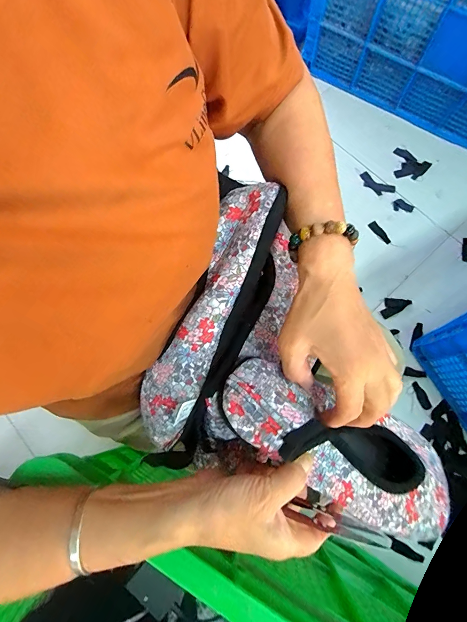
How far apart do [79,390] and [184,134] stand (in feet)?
0.625

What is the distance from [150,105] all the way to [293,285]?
0.703ft

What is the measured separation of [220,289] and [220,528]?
0.174m

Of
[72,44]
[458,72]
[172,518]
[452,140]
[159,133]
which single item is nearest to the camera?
[72,44]

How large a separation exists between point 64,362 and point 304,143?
25.3 cm

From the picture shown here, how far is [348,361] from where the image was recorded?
234 mm

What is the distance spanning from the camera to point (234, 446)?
331 millimetres

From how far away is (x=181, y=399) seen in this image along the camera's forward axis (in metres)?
0.285

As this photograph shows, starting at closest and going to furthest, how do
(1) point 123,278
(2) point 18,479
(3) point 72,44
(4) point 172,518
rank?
(3) point 72,44 < (1) point 123,278 < (4) point 172,518 < (2) point 18,479

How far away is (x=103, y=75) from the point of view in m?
0.154

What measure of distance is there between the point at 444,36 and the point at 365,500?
1072 millimetres

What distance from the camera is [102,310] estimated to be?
20.9cm

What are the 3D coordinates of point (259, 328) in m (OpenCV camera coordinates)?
(0.025, 0.017, 0.311)

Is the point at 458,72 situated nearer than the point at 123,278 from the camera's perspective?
No

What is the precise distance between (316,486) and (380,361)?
11.5cm

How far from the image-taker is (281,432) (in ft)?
0.762

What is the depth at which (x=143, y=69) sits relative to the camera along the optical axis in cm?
16.2

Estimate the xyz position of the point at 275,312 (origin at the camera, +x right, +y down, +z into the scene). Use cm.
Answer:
(4.1, 0.2, 32.2)

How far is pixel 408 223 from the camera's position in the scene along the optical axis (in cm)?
94.6

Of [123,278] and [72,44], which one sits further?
[123,278]

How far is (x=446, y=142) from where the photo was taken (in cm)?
99.0

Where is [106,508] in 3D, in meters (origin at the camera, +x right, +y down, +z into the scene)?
(-0.094, 0.145, 0.241)

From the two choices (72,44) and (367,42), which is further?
(367,42)
